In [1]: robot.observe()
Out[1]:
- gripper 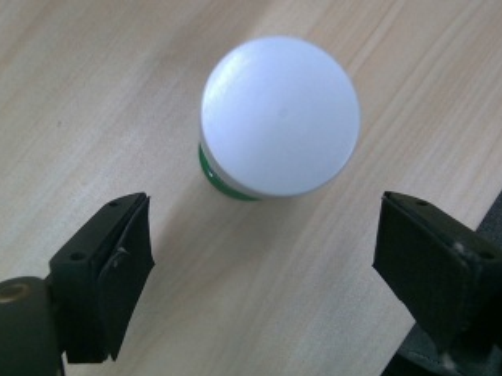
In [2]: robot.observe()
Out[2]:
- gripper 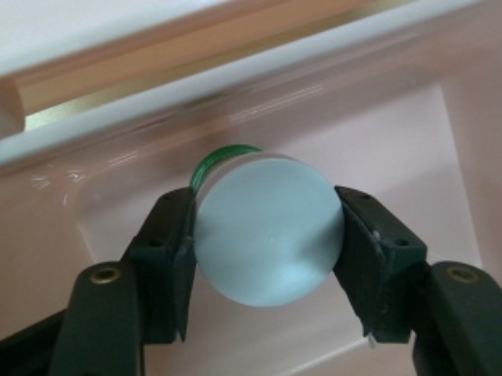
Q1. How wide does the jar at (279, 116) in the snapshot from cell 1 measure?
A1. About 1.6 inches.

